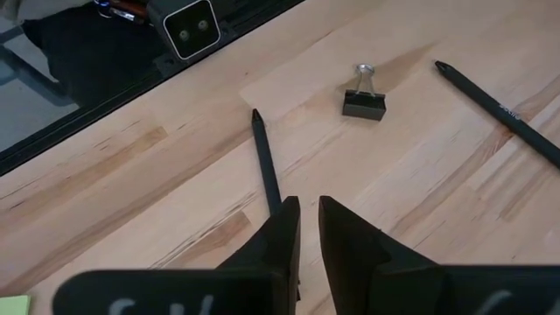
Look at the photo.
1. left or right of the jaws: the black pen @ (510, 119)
right
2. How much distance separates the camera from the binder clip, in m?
0.228
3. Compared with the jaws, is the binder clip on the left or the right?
right
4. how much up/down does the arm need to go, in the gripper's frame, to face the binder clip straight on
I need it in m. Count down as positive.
-0.017
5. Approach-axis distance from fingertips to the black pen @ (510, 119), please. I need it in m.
0.127
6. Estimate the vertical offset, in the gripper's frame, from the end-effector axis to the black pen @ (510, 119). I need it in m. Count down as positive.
-0.004
